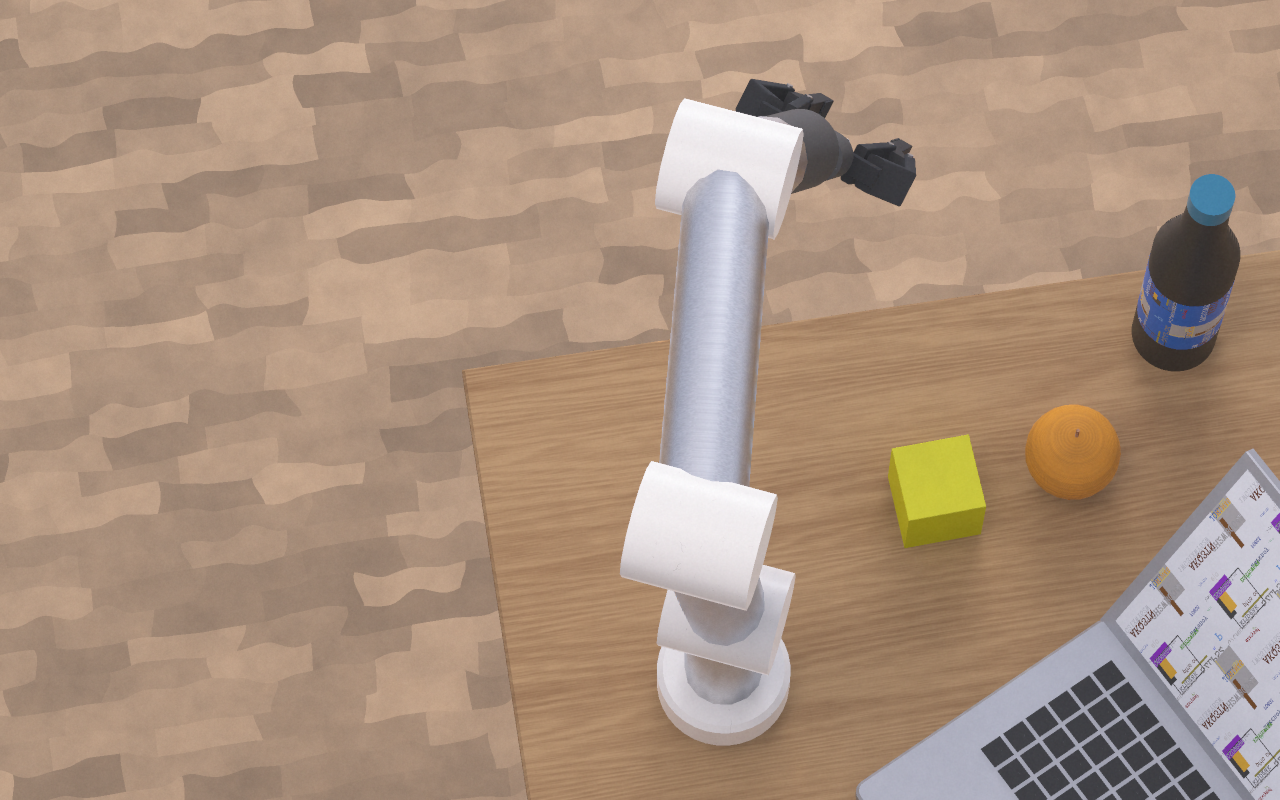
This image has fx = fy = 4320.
Operator: Which of the surface at x=881, y=181 and the surface at x=924, y=33 is the camera farther from?
Robot: The surface at x=924, y=33
Operator: What's the depth of the block @ x=936, y=491 in this frame?
Robot: 295 centimetres
Operator: How far does the surface at x=931, y=783 lie from the point of view of this shot?
Robot: 292 centimetres
Operator: How much distance separates the camera from the bottle @ x=1188, y=280?
Robot: 291 centimetres
